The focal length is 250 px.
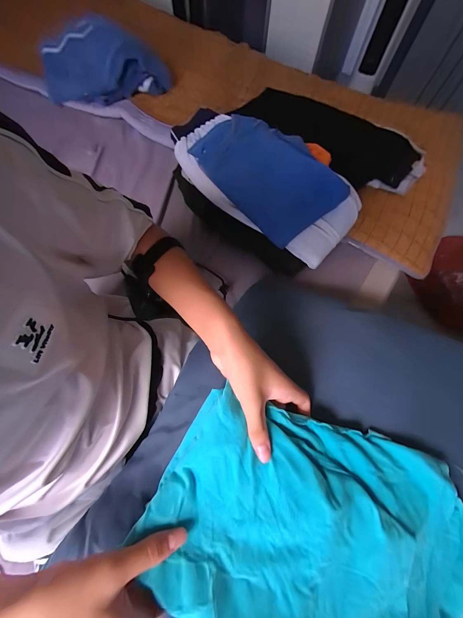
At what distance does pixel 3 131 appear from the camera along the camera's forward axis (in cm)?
17.0

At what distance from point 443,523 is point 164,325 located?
0.45 meters

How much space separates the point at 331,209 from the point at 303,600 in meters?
0.58

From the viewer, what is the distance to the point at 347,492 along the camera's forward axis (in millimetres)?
264

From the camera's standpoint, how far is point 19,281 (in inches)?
7.52

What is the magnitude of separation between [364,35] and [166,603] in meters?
2.21

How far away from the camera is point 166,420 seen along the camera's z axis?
346 millimetres

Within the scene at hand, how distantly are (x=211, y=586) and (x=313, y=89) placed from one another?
1234 millimetres

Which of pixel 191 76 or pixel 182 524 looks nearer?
pixel 182 524

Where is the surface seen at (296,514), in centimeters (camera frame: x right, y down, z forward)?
(6.4, 20.1, 25.0)

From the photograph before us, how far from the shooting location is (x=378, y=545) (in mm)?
250

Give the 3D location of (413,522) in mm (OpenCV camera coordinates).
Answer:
(188, 221, 263)

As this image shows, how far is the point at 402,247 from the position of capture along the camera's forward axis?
63.1 cm

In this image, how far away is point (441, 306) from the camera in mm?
1089

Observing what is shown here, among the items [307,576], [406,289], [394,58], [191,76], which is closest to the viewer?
[307,576]

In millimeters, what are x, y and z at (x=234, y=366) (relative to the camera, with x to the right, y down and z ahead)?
(3, 59, 264)

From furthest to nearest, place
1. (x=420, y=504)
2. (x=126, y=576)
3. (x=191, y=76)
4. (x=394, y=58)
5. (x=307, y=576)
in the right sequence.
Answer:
(x=394, y=58), (x=191, y=76), (x=420, y=504), (x=307, y=576), (x=126, y=576)

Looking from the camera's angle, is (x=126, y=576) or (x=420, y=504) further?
(x=420, y=504)

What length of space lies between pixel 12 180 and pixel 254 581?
39.0 cm

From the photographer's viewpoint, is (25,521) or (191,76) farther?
(191,76)

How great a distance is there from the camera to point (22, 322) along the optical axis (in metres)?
0.20

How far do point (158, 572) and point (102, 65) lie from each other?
1136 millimetres

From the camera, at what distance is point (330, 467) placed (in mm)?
276
